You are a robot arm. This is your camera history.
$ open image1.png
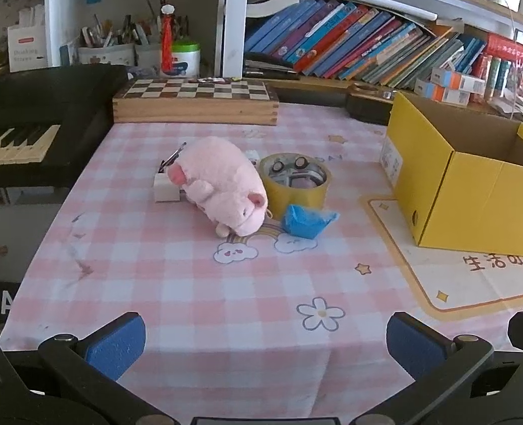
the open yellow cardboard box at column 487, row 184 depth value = 0.335 metres
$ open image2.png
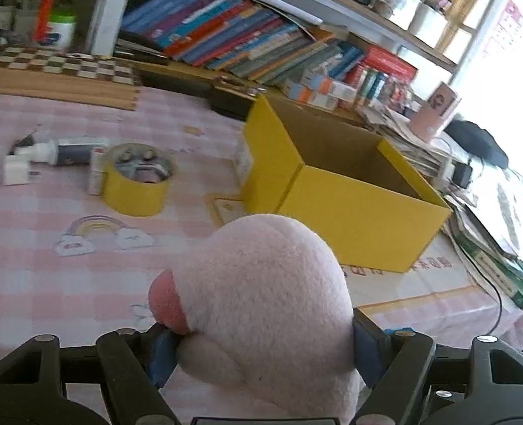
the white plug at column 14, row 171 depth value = 0.334 metres
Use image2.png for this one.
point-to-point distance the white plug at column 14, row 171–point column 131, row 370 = 0.355 metres
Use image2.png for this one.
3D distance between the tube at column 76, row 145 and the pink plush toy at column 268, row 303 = 0.371 metres
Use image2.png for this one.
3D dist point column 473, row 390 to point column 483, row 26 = 1.169 metres
